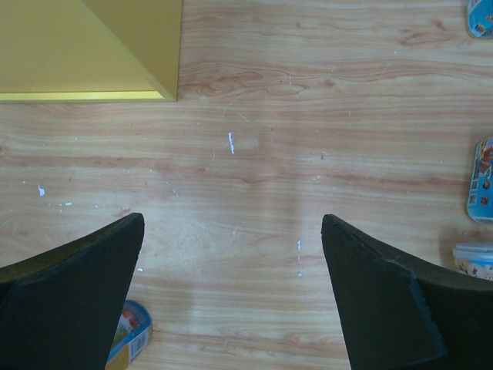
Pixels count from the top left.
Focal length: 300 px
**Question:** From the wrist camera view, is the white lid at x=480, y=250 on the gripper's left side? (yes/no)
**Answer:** no

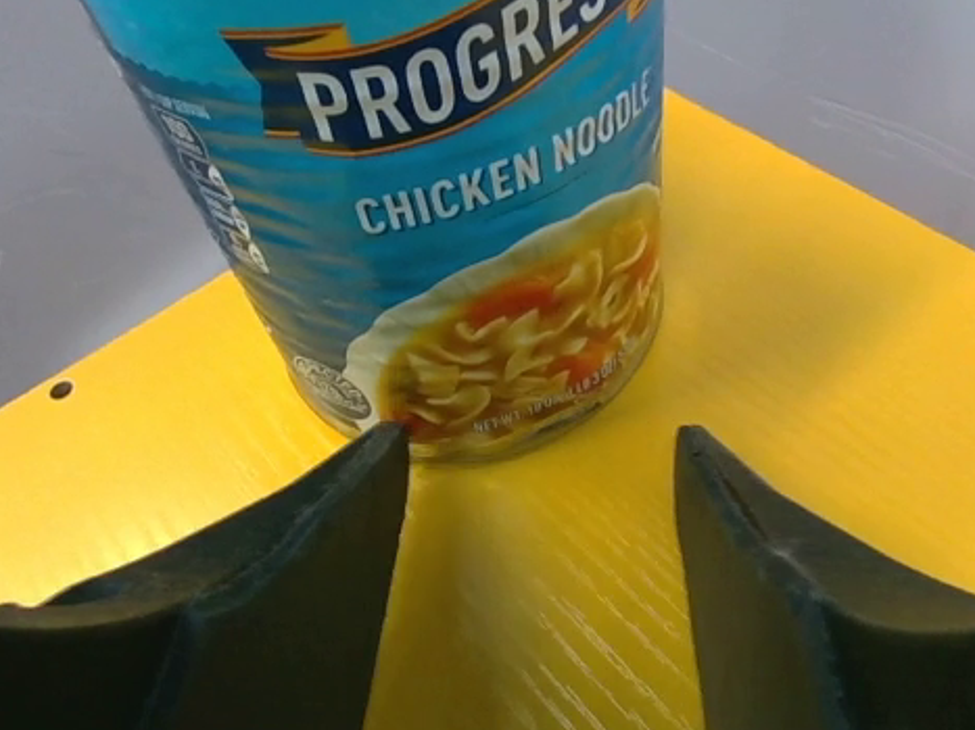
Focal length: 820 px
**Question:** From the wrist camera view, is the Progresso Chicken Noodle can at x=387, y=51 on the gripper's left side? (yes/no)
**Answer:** yes

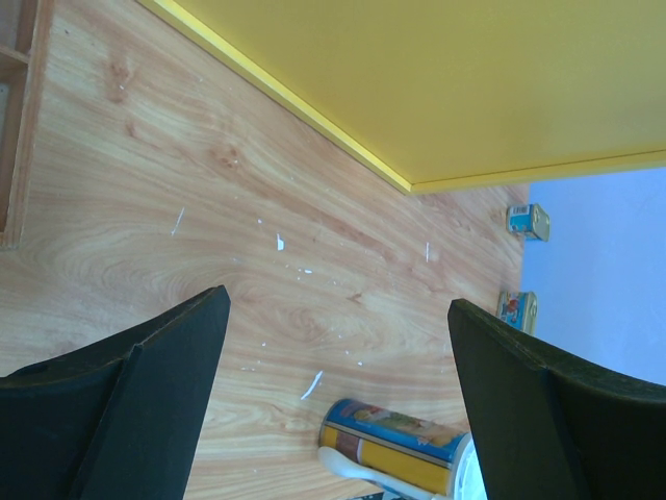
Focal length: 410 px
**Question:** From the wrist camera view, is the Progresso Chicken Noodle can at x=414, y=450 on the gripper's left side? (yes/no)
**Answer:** no

